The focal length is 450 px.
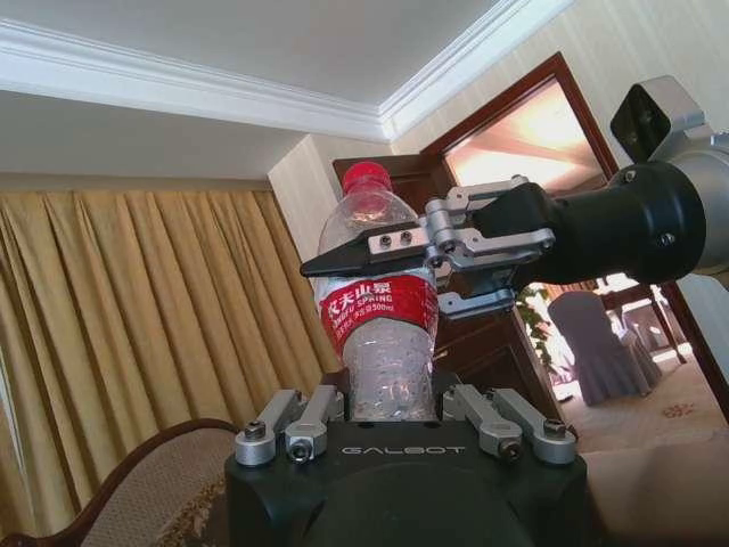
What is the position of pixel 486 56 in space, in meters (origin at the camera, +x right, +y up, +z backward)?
(0.664, 1.228, -2.461)

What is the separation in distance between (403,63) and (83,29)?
5.201 feet

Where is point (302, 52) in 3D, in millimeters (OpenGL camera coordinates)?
(-308, 1086, -2145)

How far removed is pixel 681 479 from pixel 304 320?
250.4 centimetres

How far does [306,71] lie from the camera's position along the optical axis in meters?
2.298

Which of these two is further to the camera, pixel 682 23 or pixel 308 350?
pixel 308 350

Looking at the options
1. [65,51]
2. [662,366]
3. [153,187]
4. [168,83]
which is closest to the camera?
[65,51]

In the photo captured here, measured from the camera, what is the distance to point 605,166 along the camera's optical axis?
2.130 metres

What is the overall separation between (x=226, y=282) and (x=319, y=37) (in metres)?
1.442

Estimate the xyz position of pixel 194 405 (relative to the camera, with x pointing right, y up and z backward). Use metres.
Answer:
(-0.883, -0.646, -2.287)

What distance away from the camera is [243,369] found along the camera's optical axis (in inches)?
100.89

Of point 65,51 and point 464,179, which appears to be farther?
point 464,179

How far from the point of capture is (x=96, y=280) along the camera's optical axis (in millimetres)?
2188

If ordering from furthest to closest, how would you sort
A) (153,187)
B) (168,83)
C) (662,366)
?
1. (153,187)
2. (662,366)
3. (168,83)

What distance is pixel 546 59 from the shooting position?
225.2 centimetres

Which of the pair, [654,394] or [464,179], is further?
[464,179]

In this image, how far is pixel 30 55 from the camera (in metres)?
1.505

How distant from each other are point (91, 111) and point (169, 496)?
1.396m

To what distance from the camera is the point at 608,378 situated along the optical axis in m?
2.353

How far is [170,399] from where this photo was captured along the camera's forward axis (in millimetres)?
2219

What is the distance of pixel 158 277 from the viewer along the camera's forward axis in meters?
2.414

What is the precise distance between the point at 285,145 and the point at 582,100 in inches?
60.02

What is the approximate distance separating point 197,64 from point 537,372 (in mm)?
2320
